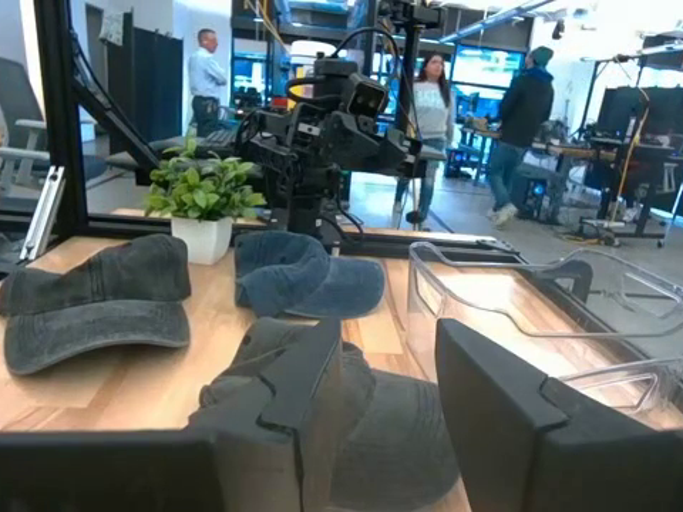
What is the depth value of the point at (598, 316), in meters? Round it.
0.59 meters
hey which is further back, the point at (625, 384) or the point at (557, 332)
The point at (557, 332)
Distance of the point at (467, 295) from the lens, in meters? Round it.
0.65 meters
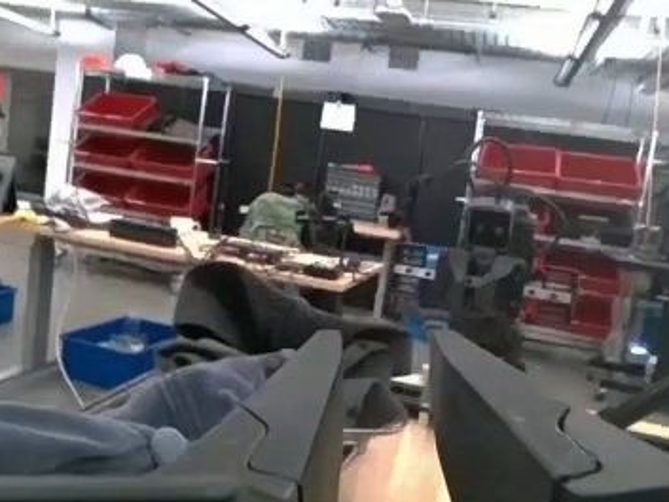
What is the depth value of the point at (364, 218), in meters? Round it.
4.43 meters
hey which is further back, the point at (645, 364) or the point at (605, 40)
The point at (605, 40)
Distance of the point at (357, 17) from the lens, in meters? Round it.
4.73 meters
